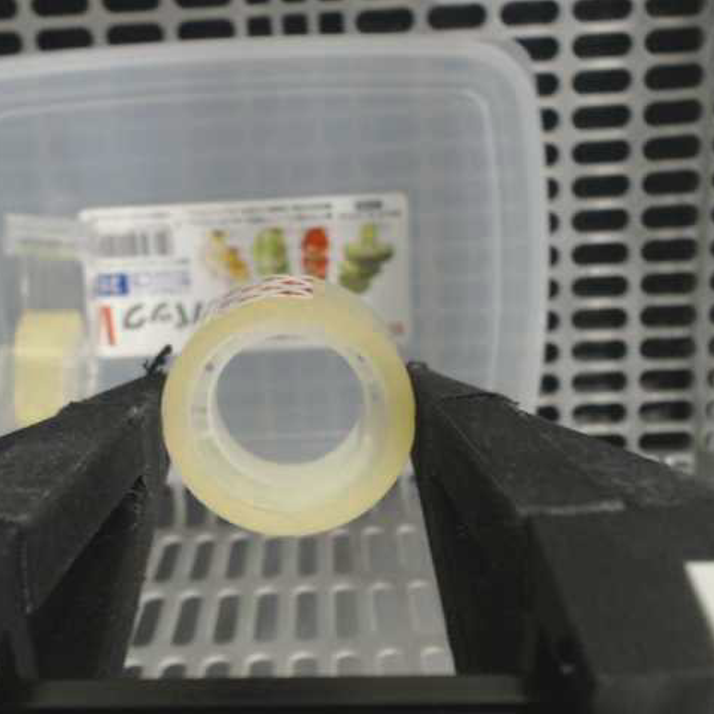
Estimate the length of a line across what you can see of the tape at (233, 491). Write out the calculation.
Physical size ≈ 4.1 cm
Opposite edges: (167, 449), (402, 367)
Size in pixels = √((402 − 167)² + (449 − 367)²) = 249 px
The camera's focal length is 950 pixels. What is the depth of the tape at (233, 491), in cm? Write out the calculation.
Depth = focal length × physical size ÷ size in pixels = 950 × 4.1 ÷ 249 = 15.6 cm
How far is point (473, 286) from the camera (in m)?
0.330
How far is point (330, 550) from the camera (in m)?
0.395
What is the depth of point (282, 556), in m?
0.394
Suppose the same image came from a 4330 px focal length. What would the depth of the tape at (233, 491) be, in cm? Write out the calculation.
Depth = focal length × physical size ÷ size in pixels = 4330 × 4.1 ÷ 249 = 71.3 cm
